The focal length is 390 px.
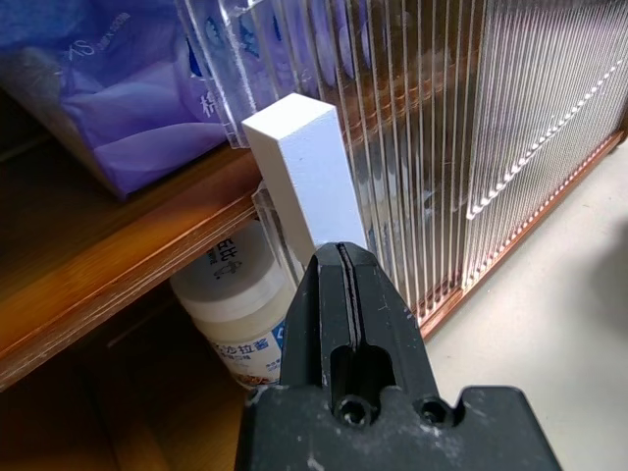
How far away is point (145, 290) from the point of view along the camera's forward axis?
13.0 cm

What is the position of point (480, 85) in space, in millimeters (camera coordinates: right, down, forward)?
(87, -79, 201)

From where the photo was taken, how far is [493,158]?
241mm

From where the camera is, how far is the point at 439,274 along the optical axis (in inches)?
10.50

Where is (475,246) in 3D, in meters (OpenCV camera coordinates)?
(0.117, 0.008, 0.282)

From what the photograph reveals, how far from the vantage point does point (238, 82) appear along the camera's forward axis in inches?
4.71

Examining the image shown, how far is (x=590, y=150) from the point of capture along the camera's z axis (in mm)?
362

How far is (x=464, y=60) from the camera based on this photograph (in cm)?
18.5

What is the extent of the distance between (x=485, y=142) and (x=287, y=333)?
0.653 ft

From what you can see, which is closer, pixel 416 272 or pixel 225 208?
pixel 225 208

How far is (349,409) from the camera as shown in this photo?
0.061 m

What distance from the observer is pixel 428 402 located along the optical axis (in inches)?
2.44

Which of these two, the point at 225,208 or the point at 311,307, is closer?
the point at 311,307

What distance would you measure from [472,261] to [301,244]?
8.35 inches

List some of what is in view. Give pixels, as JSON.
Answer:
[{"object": "white bottle", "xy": [236, 305]}]

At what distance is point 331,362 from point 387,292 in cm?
2.2

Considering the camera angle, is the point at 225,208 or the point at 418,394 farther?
the point at 225,208

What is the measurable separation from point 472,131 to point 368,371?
18.4 centimetres
